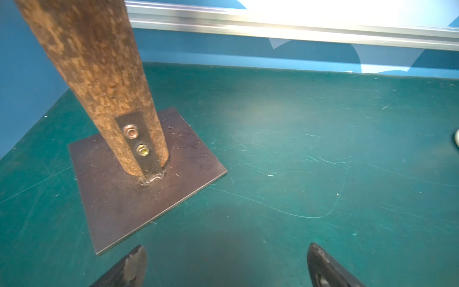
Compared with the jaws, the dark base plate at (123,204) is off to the left.
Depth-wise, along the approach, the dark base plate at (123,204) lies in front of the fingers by 2.3 in.
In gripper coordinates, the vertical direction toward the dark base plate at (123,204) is down.
